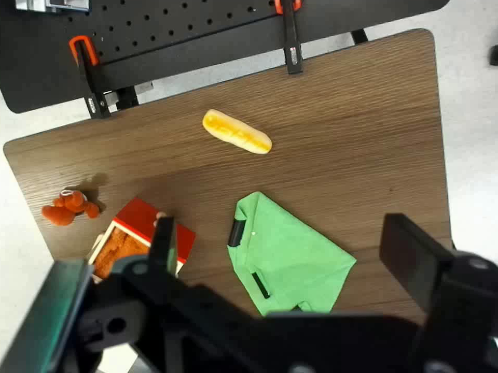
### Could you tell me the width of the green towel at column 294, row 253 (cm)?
Roughly 19.0 cm.

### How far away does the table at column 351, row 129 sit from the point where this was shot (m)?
Roughly 0.503 m.

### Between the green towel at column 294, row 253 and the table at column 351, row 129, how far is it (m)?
Roughly 0.197 m.

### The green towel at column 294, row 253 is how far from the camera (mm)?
Roughly 568 mm.

